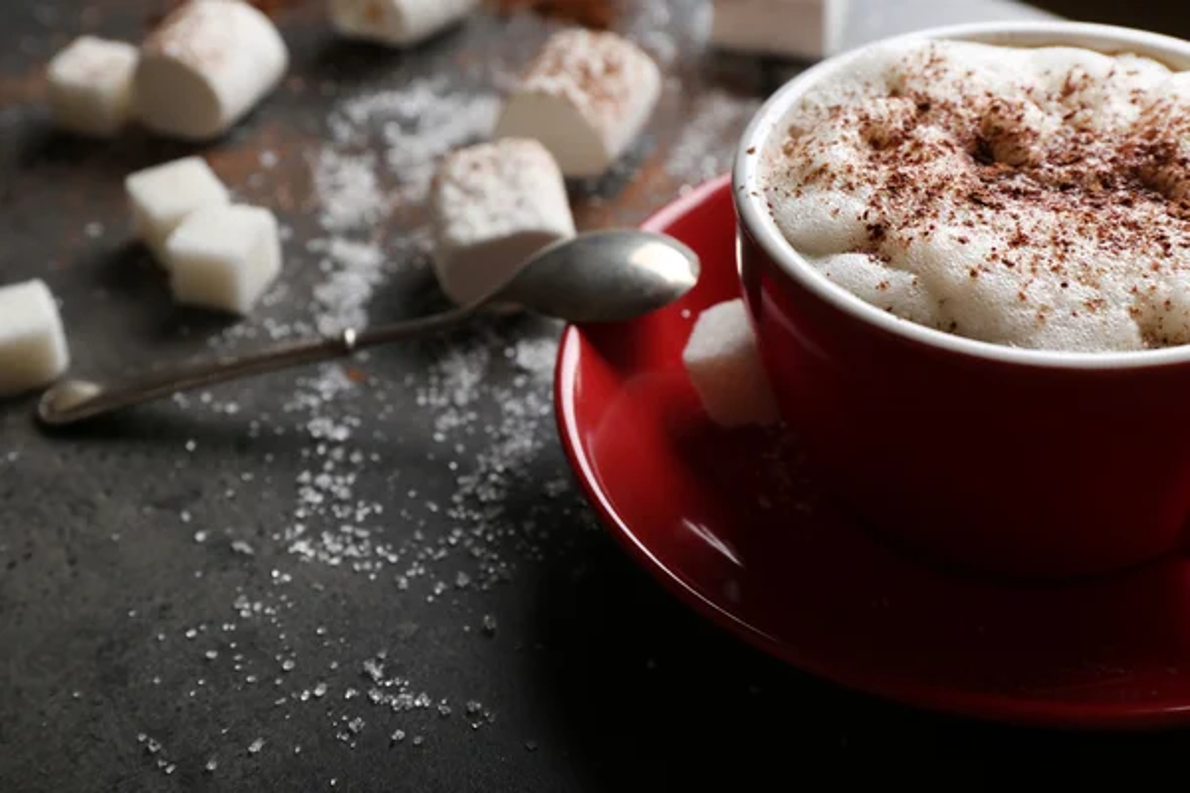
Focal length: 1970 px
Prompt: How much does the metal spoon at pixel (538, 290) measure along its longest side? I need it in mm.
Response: ~116 mm

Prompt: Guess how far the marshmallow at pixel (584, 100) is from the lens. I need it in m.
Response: ~0.404 m

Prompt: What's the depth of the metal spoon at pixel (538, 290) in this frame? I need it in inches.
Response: ~13.5 in

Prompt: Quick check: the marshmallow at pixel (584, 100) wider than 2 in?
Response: no

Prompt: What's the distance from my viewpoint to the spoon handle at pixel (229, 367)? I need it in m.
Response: ~0.357 m

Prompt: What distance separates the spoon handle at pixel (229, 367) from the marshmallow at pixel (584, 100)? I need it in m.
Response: ~0.097 m

